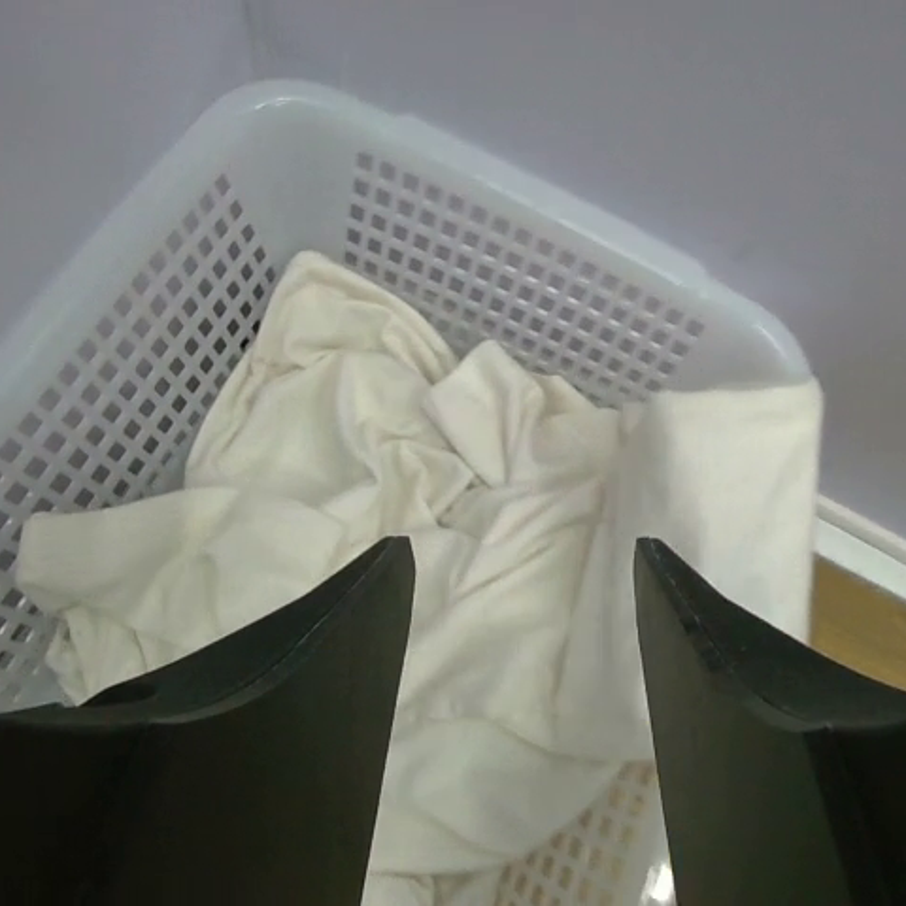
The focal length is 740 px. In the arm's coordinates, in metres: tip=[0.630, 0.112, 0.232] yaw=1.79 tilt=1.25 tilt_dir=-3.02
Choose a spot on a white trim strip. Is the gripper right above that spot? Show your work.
White trim strip: pixel (855, 542)
Where the gripper would land: (434, 645)
Error right in the image ≈ 0.237 m
Error up in the image ≈ 0.067 m
Image right, in the arm's axes = (cos(yaw), sin(yaw)) = (cos(1.79), sin(1.79)) = (-0.217, 0.976)
Image up, in the arm's axes = (-sin(yaw), cos(yaw)) = (-0.976, -0.217)
Move = error right × image right + error up × image up = 0.237 × (-0.217, 0.976) + 0.067 × (-0.976, -0.217) = (-0.117, 0.217) m
Target = tip + move = (0.630, 0.112) + (-0.117, 0.217) = (0.513, 0.329) m
Distance to move = √((-0.117)² + 0.217²) = 0.247 m
Lined up (within 0.02 m)? 0.247 ≥ 0.02, so no
